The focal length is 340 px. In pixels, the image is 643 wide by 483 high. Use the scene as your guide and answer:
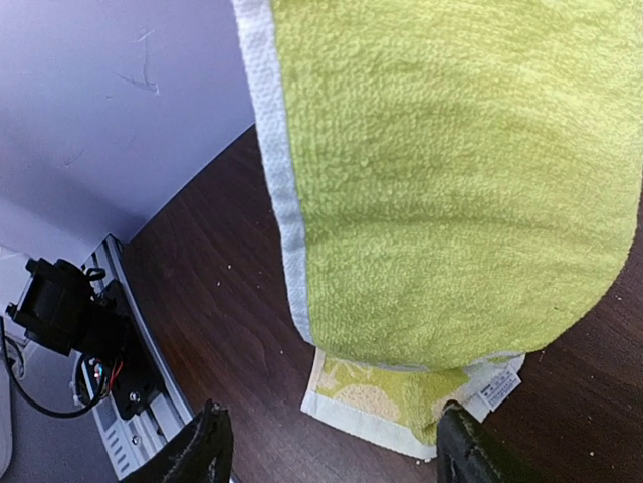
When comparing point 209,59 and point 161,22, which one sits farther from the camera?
point 209,59

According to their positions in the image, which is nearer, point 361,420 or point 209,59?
point 361,420

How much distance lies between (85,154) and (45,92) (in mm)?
116

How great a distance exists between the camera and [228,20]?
44.1cm

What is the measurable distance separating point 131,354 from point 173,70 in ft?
1.297

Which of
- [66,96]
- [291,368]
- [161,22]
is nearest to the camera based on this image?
[291,368]

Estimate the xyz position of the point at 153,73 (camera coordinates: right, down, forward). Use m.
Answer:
(-0.254, -0.242, 0.414)

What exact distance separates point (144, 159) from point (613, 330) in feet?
1.994

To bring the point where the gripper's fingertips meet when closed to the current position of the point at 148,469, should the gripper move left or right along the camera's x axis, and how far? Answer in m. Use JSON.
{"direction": "left", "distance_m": 0.041}

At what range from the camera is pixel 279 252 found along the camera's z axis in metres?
0.349

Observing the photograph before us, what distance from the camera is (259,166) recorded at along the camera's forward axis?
0.442m

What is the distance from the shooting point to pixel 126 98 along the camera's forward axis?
406 mm

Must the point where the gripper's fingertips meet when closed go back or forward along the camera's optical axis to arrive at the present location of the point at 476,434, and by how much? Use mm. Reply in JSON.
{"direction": "back", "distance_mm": 24}

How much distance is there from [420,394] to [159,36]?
1.739 feet

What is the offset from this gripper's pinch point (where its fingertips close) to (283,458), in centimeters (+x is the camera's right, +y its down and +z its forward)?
(-3.6, 11.9, 13.9)

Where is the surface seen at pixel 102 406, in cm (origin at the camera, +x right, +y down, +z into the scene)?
(-26.3, 19.5, 30.7)

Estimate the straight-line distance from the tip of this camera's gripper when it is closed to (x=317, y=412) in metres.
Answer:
0.174

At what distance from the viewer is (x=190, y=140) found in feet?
1.642

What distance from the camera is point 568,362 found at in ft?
0.649

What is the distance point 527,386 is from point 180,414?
11.98 inches

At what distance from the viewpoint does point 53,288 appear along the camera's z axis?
0.243m

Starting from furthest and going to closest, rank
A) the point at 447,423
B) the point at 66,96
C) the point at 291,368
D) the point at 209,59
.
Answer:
1. the point at 209,59
2. the point at 66,96
3. the point at 291,368
4. the point at 447,423

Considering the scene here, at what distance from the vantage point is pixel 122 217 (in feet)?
1.615

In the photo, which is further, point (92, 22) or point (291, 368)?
point (92, 22)

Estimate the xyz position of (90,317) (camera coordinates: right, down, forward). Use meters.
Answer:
(-0.248, 0.082, 0.293)

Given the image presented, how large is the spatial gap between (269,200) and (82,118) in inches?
12.18

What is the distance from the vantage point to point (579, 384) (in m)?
0.186
